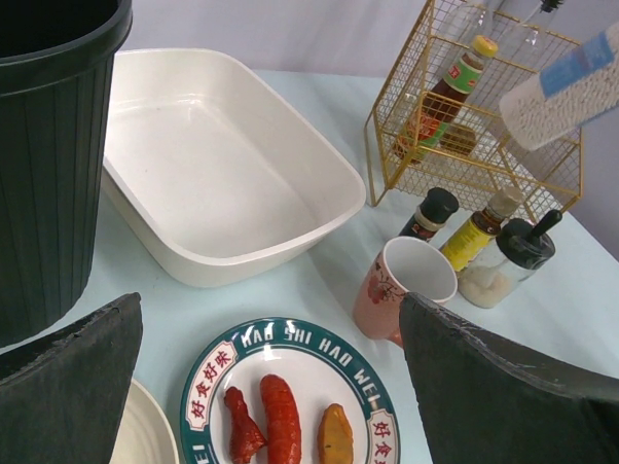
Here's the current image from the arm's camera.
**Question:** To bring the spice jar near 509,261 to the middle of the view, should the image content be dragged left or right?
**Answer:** left

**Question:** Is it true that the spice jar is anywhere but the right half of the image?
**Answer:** no

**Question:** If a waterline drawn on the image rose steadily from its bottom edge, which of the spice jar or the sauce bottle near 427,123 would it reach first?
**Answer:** the spice jar

